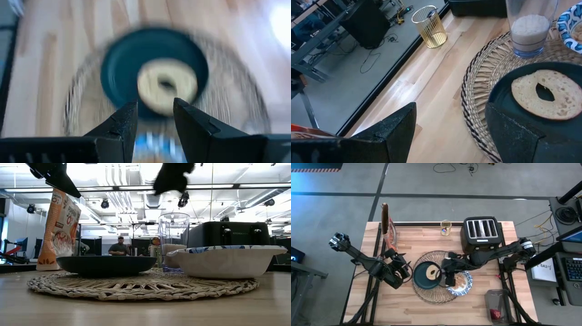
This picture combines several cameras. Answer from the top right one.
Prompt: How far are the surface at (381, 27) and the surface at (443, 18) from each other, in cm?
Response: roughly 222.4 centimeters

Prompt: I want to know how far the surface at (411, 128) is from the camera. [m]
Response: That's 0.090 meters.

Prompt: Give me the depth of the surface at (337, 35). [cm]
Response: About 281.6 centimeters from the camera.

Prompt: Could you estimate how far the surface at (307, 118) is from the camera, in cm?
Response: 204.5 centimeters or so.

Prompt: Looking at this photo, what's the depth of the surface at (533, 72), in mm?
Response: Roughly 282 millimeters from the viewpoint.

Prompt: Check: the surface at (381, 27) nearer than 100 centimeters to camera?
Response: no

